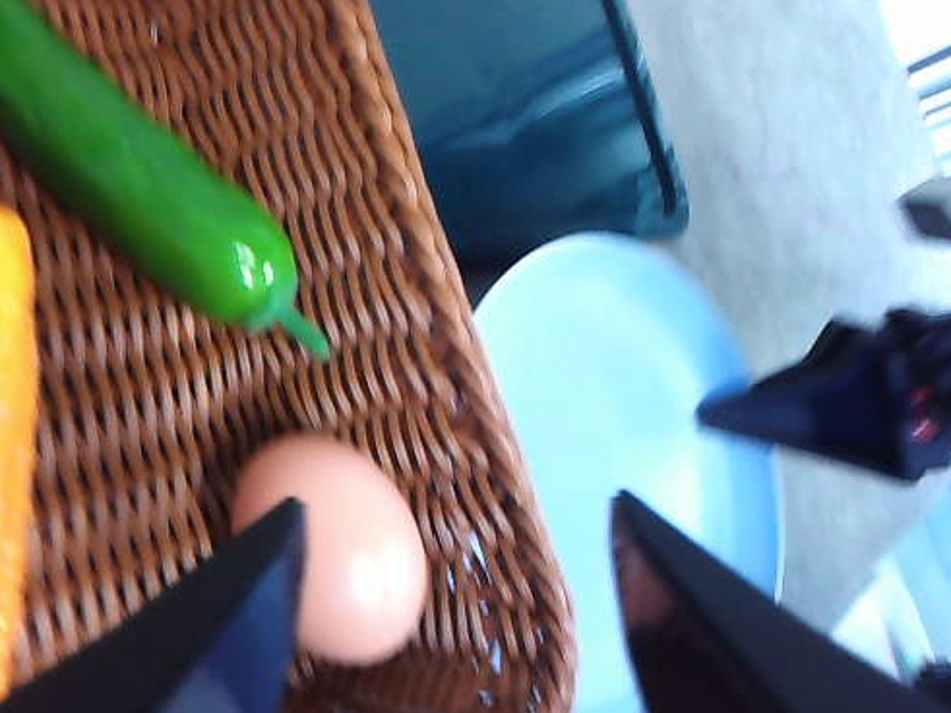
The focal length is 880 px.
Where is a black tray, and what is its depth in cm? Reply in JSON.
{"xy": [504, 74], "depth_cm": 39.7}
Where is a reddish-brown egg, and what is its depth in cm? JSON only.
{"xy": [334, 549], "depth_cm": 21.1}
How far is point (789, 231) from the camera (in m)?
0.58
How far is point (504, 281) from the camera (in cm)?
33.9
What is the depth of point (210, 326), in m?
0.25
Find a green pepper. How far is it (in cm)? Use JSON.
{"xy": [80, 132], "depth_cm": 21.0}
